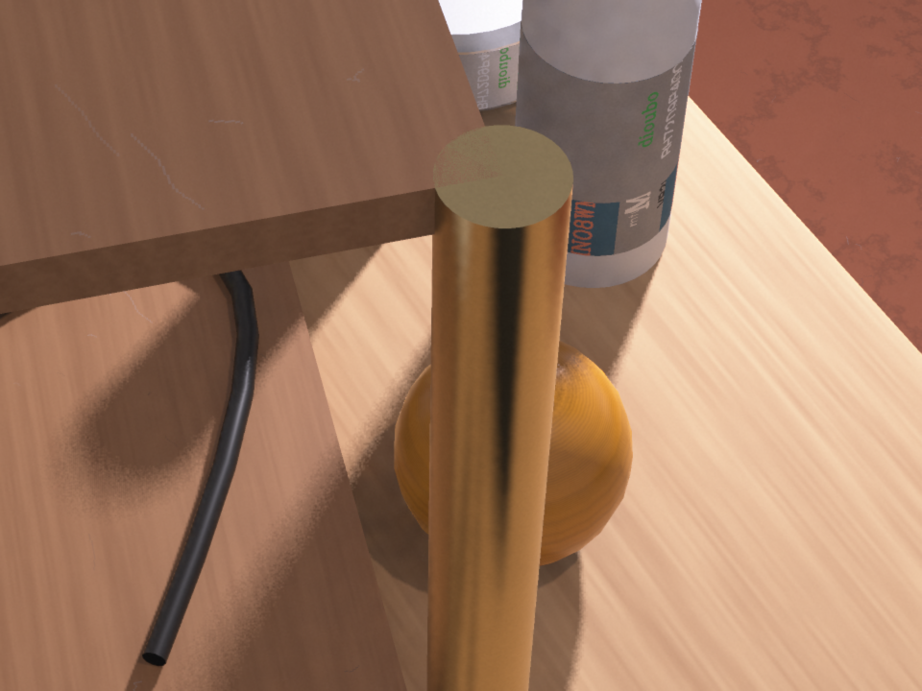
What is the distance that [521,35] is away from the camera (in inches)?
23.49

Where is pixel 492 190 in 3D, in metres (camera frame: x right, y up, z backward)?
(0.005, 0.022, -0.309)

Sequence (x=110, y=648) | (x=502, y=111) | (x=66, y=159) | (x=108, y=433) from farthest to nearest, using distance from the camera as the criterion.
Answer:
1. (x=502, y=111)
2. (x=108, y=433)
3. (x=110, y=648)
4. (x=66, y=159)

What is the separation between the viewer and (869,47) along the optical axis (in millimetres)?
1835

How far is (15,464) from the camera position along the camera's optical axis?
59.0 cm

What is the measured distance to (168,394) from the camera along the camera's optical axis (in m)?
0.61

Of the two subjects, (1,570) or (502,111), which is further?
(502,111)

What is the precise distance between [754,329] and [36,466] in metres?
0.21

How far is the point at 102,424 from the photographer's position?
599 mm

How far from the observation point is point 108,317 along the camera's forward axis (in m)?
0.62

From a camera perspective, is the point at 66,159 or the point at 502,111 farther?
the point at 502,111

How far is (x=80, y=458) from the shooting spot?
59.2 cm

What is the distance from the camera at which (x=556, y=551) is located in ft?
1.83

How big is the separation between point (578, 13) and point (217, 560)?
0.574 feet

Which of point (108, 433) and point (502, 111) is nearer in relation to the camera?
point (108, 433)

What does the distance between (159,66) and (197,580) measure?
0.867 ft

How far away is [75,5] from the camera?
331 millimetres

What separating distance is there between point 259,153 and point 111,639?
27.3 cm

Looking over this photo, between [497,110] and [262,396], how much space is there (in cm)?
14.4

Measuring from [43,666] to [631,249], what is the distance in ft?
0.70

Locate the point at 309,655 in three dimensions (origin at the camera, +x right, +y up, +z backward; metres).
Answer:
(-0.039, -0.081, -0.555)

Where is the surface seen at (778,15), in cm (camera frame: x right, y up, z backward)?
(27.6, 28.7, -185.8)

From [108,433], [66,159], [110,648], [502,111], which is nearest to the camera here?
[66,159]
